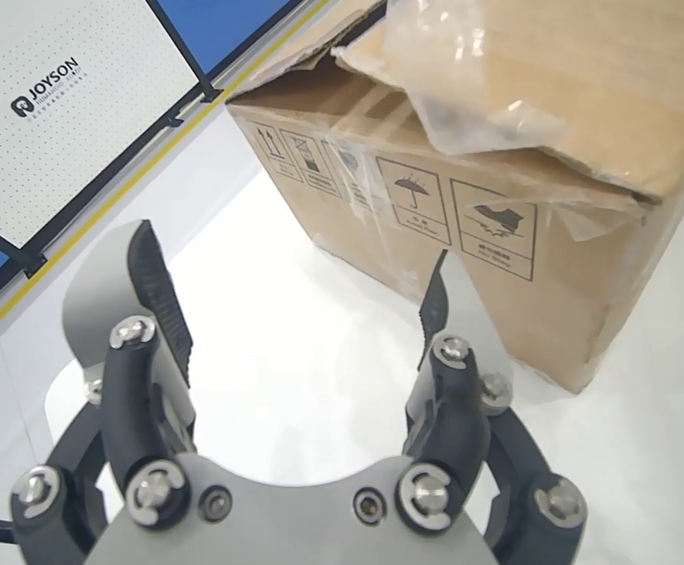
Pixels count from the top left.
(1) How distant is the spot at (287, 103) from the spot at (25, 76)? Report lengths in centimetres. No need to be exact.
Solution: Just about 206 centimetres.
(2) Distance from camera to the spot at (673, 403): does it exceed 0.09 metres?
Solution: yep
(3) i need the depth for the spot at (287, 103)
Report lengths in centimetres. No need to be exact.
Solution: Its depth is about 20 centimetres.
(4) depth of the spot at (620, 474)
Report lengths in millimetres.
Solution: 206 millimetres from the camera.
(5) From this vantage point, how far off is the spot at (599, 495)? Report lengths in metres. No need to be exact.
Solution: About 0.20 metres.
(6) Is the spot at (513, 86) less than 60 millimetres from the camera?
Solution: nope
